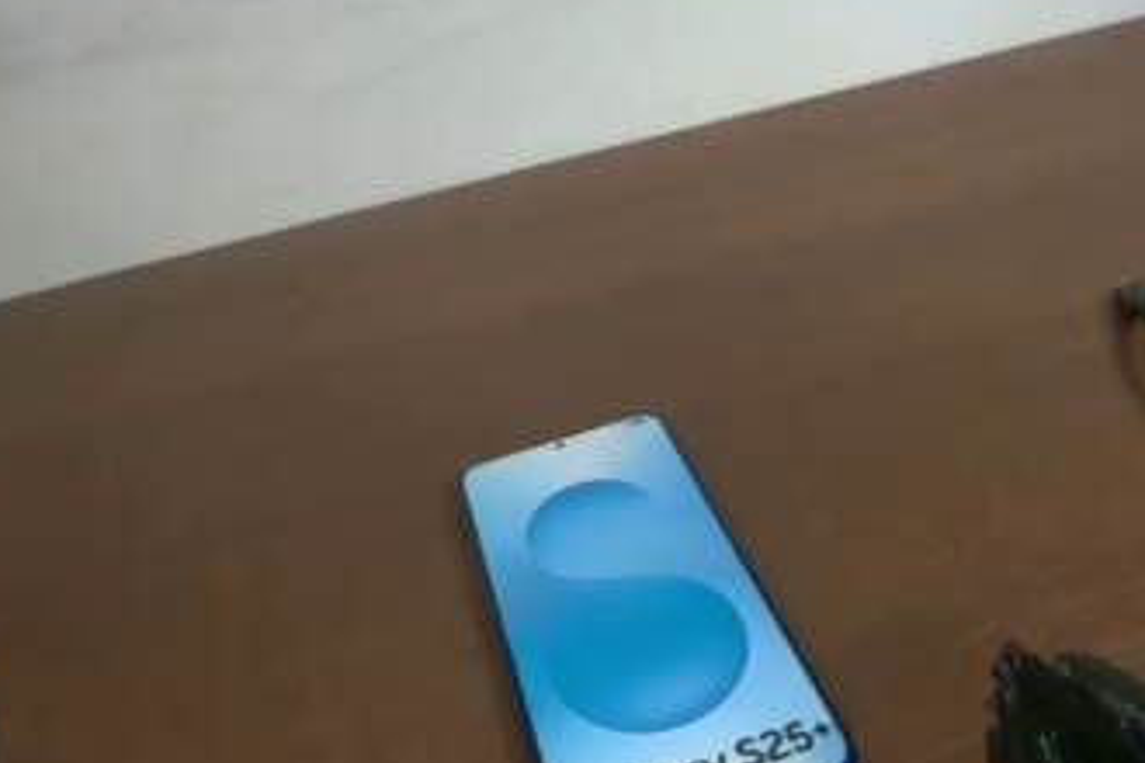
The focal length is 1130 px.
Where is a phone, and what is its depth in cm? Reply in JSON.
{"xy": [685, 723], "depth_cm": 28.7}
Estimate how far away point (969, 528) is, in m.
0.336
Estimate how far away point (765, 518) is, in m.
0.357
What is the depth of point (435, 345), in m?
0.488
